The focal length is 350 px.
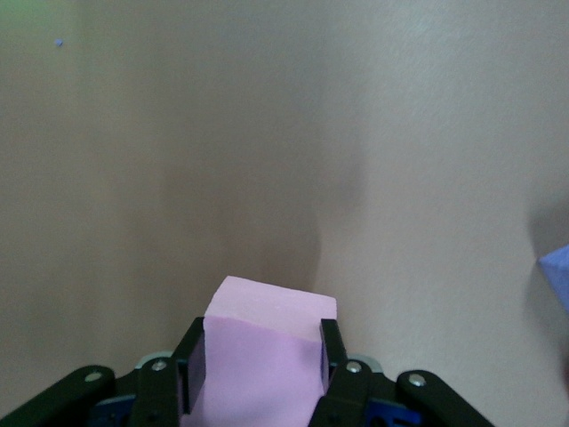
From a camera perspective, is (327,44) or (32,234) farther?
(32,234)

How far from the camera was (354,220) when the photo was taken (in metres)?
0.248

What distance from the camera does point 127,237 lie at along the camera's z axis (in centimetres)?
27.9

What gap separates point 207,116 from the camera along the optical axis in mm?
265

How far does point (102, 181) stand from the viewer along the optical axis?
0.282 metres

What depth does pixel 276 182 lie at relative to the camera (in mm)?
257

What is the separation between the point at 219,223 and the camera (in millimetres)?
266

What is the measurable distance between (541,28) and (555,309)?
0.605 feet

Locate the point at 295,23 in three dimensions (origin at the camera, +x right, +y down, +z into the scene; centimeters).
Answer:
(0.6, -14.2, 25.2)

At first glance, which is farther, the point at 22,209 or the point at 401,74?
the point at 22,209

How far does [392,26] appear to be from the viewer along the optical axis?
240 mm

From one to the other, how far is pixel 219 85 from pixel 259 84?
0.032 meters

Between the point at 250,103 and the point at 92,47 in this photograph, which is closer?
the point at 250,103

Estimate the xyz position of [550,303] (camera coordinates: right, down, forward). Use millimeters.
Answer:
(175, 58, 227)

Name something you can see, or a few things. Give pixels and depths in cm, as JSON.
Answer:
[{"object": "pink cube", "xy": [267, 357], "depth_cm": 14.6}]

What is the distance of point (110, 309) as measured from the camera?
28.3cm

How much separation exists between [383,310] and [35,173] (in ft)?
1.008

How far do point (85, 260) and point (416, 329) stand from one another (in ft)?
0.876
